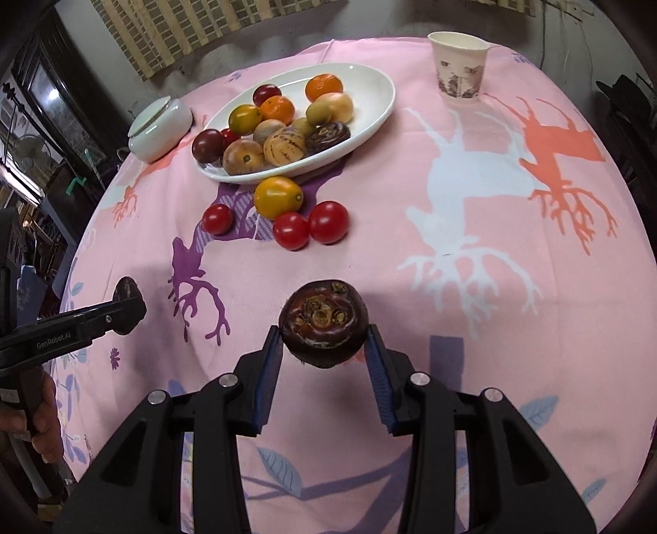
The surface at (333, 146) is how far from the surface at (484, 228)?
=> That's roughly 14.1 cm.
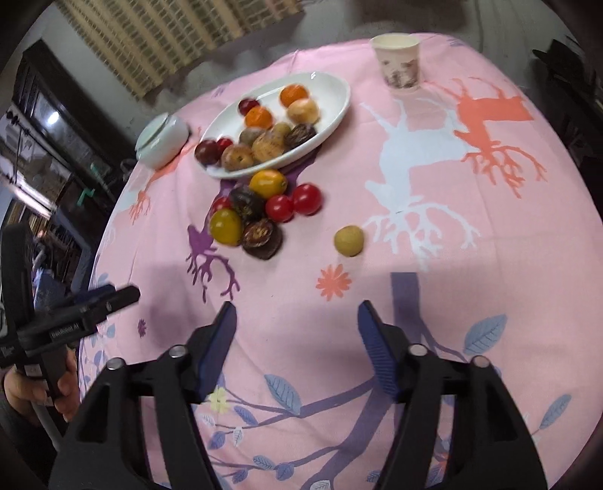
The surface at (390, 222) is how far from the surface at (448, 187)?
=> That's roughly 7.2 cm.
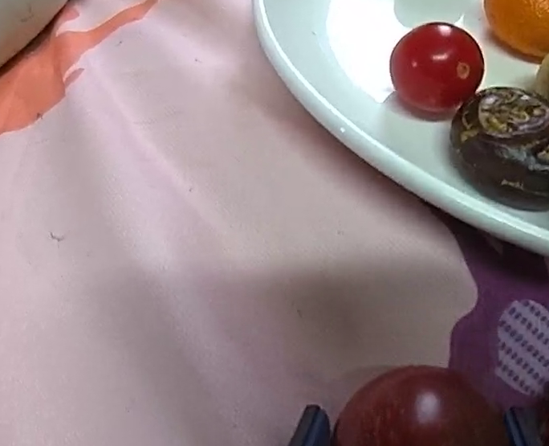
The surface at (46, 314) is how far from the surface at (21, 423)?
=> That's roughly 3.4 cm.
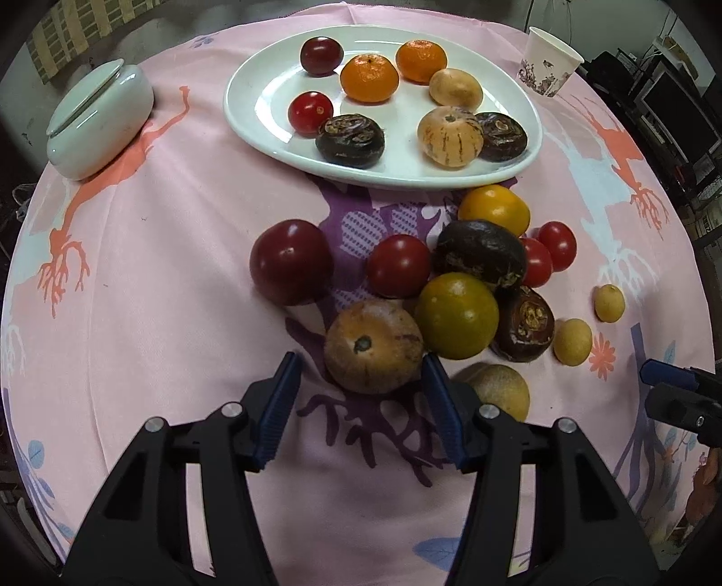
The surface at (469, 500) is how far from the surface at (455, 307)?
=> That's roughly 10.9 cm.
